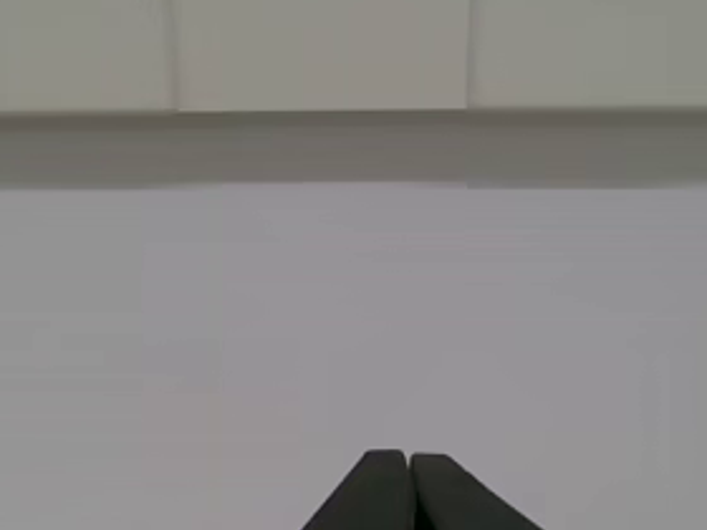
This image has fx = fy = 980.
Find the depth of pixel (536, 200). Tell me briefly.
It's about 58.2 centimeters away.
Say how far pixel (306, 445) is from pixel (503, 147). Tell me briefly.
Close to 22.8 centimeters.
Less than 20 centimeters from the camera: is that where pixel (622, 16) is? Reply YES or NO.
NO
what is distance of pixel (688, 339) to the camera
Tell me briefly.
Close to 60.9 centimeters.
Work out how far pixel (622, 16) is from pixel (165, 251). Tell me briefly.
Close to 29.1 centimeters.
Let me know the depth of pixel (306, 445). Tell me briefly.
Close to 63.4 centimeters.
